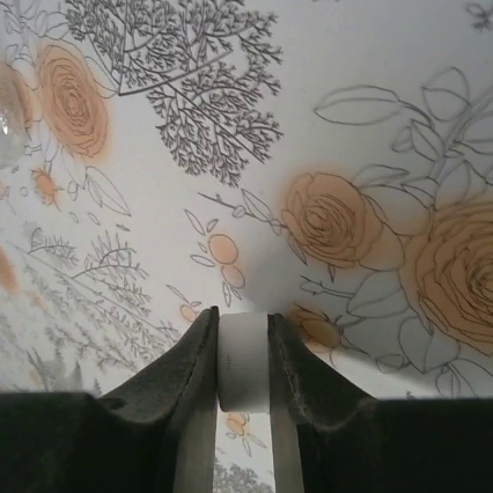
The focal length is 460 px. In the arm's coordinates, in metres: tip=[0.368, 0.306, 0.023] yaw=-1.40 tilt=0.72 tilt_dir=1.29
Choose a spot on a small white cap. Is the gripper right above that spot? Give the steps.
Small white cap: at (245, 368)
Where the gripper would land: (256, 311)
Gap right in the image: about 0.014 m (as if seen from straight overhead; perspective puts the point's pixel left of the landing spot)
Gap up in the image: about 0.001 m
Image right, in the arm's axes = (cos(yaw), sin(yaw)) = (cos(-1.40), sin(-1.40)) = (0.170, -0.985)
Image up, in the arm's axes = (-sin(yaw), cos(yaw)) = (0.985, 0.170)
Move = gap right * image right + gap up * image up = 0.014 * (0.170, -0.985) + 0.001 * (0.985, 0.170) = (0.003, -0.014) m
Goal = tip + move = (0.368, 0.306) + (0.003, -0.014) = (0.371, 0.292) m
Length of the move = sqrt(0.003^2 + (-0.014)^2) = 0.014 m
Lined up (within 0.02 m)? 0.014 < 0.02, so yes
